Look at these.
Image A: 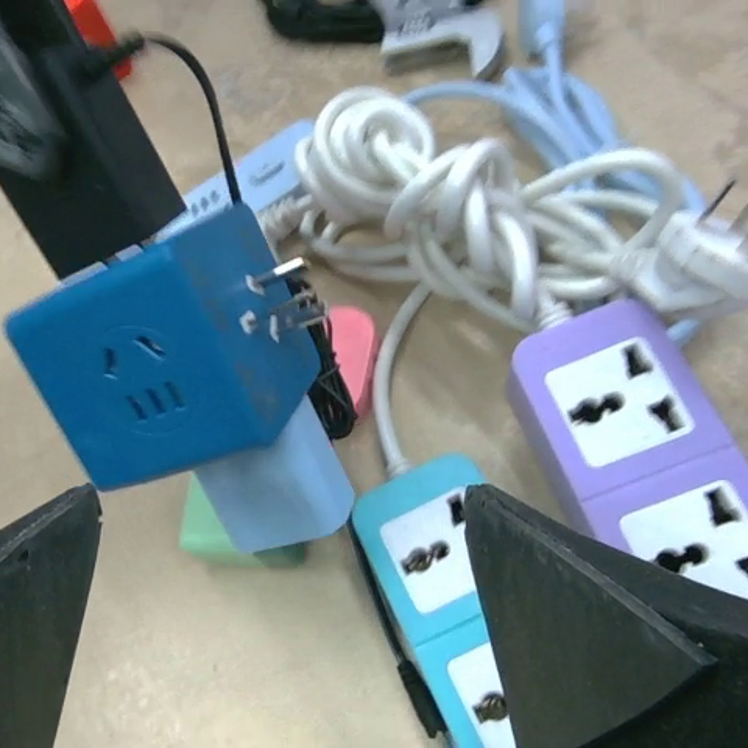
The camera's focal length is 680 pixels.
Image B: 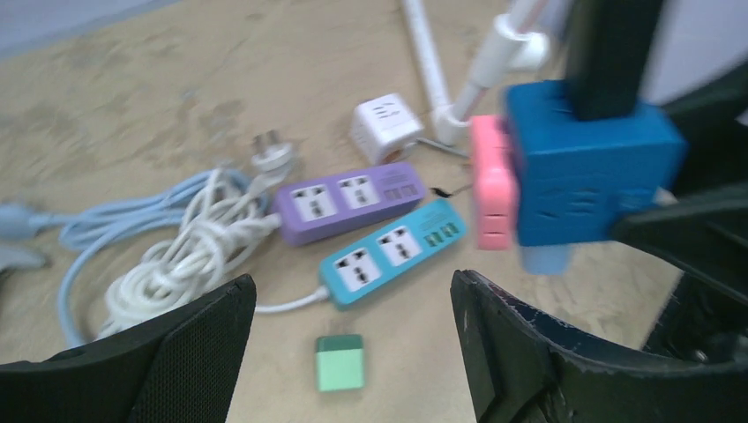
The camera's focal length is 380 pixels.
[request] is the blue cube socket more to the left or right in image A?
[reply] left
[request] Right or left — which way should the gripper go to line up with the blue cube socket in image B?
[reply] right
